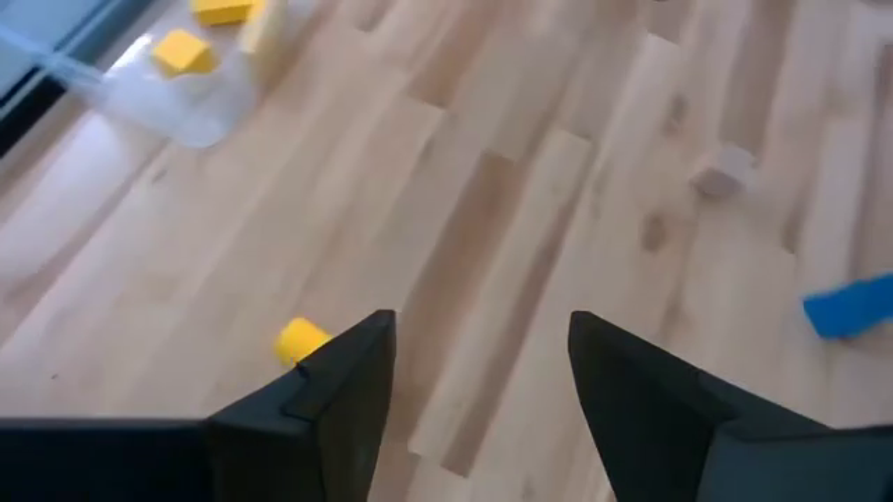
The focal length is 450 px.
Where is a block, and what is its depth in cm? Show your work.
Location: (300, 339)
Endpoints: (276, 354), (317, 325)
Size in the image = √((317 − 276)² + (354 − 325)²) = 50 px
True size ≈ 3.0 cm
Distance from the camera = focal length × true size / size in the image = 450 × 3.0 / 50 = 27.0 cm
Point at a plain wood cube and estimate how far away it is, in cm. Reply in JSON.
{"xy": [724, 173], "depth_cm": 34.6}
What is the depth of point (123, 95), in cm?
35.5
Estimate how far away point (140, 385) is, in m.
0.287
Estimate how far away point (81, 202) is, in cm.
32.4
